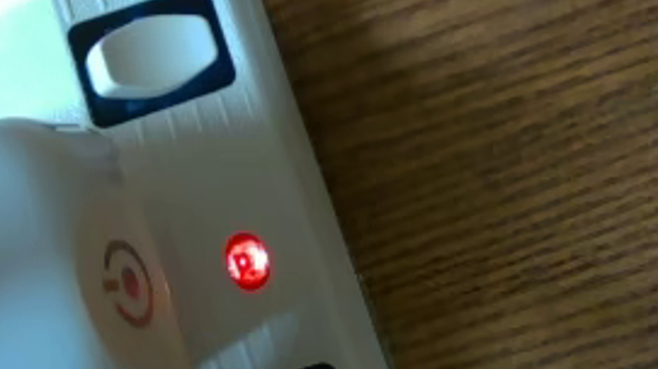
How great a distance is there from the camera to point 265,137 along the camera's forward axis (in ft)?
0.35

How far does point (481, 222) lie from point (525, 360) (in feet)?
0.07

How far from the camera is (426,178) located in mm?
119

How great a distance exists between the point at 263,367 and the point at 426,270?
0.03 meters

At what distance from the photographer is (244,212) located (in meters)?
0.10

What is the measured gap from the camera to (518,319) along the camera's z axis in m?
0.12

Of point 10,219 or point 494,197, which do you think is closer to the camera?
point 10,219

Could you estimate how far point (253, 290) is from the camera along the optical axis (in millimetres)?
103

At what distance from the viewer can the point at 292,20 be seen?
0.12 m

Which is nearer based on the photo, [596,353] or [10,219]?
[10,219]

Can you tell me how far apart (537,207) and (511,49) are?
23mm

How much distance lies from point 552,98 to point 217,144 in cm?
4.8

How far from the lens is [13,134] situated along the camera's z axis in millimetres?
81

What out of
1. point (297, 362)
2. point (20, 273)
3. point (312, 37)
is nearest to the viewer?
point (20, 273)

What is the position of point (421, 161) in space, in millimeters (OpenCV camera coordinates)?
(13, -4, 119)

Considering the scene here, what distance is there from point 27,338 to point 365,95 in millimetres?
65

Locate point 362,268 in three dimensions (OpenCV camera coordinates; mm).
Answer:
(5, 13, 121)

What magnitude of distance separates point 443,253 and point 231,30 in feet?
0.15

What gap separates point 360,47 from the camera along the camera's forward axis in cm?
12.1

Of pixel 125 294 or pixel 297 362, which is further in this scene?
pixel 297 362

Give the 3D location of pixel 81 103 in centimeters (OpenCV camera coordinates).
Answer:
(-3.4, -1.1, 10.6)

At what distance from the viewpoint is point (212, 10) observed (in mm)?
108

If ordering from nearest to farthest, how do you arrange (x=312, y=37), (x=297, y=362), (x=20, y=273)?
1. (x=20, y=273)
2. (x=297, y=362)
3. (x=312, y=37)
